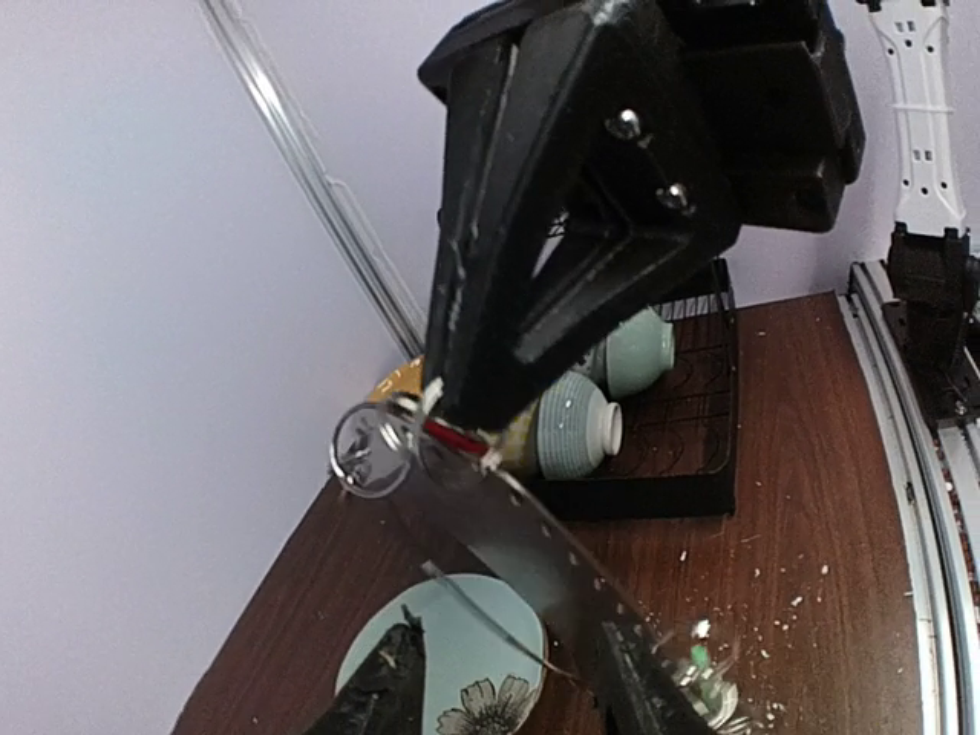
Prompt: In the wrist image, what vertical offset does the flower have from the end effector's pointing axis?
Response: down 27.8 centimeters

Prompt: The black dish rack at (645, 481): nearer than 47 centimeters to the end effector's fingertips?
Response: yes

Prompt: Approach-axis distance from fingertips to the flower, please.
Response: 13.6 centimeters

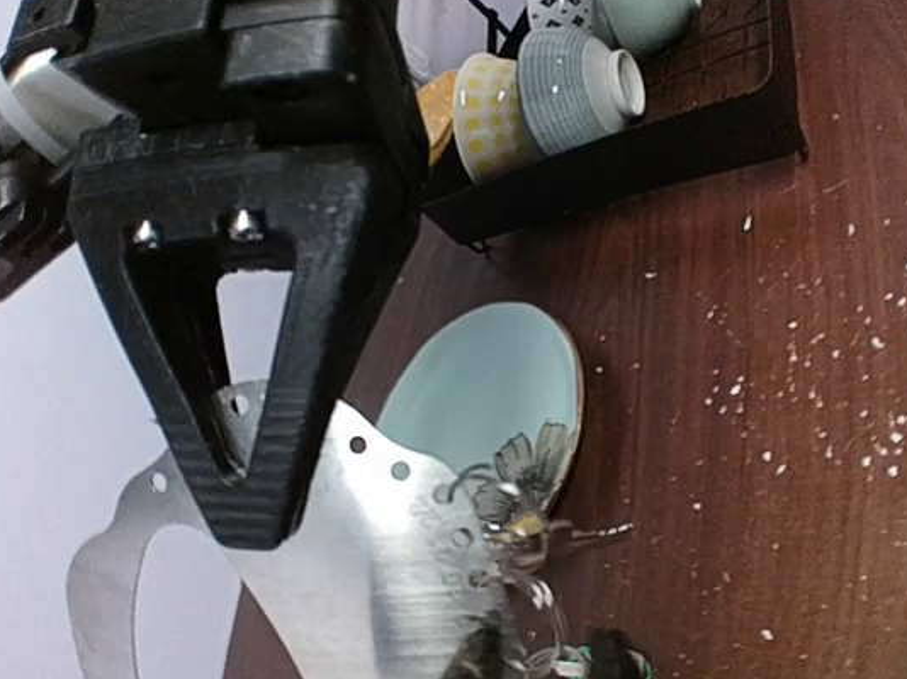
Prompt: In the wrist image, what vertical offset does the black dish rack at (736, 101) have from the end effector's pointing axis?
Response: up 9.7 centimeters

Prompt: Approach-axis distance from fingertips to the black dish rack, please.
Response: 23.0 centimeters

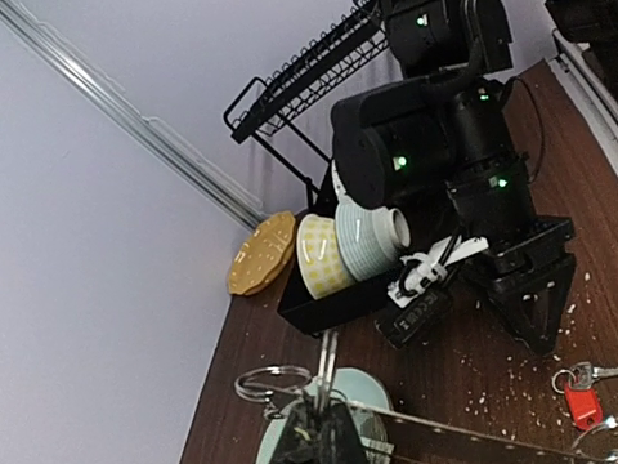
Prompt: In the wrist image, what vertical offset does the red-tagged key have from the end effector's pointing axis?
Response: down 16.4 centimeters

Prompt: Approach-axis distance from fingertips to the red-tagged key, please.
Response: 11.4 centimeters

